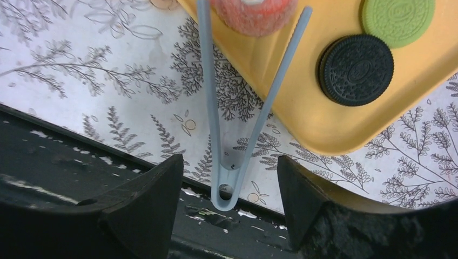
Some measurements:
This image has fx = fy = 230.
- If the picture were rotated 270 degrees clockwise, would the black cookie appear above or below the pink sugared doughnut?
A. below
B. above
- B
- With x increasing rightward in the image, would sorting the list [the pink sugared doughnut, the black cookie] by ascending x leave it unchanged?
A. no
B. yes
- B
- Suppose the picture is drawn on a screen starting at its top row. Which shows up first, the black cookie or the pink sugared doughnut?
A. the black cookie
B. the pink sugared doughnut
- B
